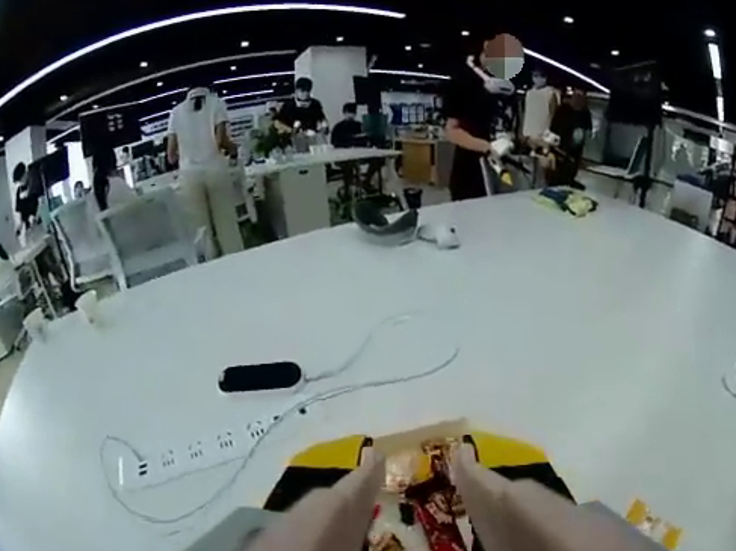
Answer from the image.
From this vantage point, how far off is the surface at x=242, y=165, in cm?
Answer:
218.7 centimeters.
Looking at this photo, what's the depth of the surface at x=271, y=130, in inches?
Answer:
104.3 inches.
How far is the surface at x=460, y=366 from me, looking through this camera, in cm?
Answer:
39.6 centimeters.
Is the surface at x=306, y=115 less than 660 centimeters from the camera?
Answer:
Yes.
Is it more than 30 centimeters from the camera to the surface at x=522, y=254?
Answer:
Yes.
